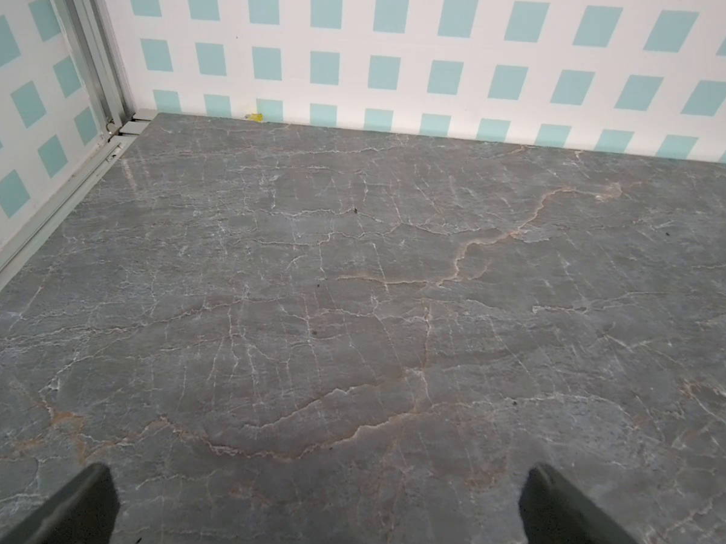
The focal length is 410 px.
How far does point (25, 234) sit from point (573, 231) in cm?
42.4

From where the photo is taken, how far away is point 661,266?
30.7 centimetres

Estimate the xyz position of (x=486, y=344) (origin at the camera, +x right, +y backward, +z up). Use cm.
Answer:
(7.0, -24.8, -3.9)

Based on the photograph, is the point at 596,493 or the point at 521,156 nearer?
the point at 596,493

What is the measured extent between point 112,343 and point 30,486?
0.238ft

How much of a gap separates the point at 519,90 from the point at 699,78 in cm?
15.2

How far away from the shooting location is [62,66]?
362 millimetres

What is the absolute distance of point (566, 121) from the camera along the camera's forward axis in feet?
1.424

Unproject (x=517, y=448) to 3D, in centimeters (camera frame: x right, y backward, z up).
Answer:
(7.3, -20.8, -7.9)

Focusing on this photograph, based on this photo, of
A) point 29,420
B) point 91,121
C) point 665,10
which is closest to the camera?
point 29,420

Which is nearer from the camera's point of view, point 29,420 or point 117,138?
point 29,420

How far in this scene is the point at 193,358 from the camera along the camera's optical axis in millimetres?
219

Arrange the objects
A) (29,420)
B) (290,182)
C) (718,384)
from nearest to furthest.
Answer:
(29,420)
(718,384)
(290,182)

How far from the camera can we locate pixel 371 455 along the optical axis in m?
0.198

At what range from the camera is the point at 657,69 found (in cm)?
40.0

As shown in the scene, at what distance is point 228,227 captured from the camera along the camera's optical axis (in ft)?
0.961

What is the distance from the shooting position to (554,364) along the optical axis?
0.799ft

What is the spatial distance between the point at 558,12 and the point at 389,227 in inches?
9.56

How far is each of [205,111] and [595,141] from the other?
0.421m

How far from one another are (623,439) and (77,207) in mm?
378

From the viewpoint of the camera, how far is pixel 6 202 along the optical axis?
31.8 cm

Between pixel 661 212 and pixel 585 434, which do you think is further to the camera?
pixel 661 212

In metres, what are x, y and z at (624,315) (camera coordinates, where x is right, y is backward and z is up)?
(0.159, -0.273, -0.025)
